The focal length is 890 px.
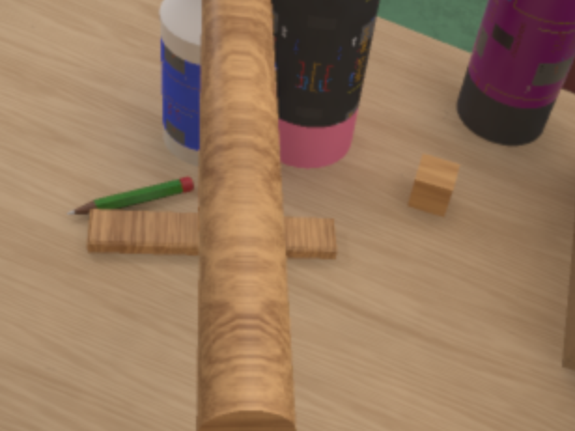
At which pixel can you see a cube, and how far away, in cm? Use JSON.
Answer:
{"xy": [434, 185], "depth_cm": 62.7}

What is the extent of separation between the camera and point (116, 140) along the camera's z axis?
664mm

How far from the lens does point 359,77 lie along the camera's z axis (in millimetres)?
622

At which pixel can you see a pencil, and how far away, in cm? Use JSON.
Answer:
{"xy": [137, 196], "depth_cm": 61.8}

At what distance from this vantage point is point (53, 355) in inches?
21.26

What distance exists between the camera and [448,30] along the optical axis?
2.154 metres

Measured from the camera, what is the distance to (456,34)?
214.8 centimetres

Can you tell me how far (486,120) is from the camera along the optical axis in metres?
0.695

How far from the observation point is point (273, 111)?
0.897ft

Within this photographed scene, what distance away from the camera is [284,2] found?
572 mm
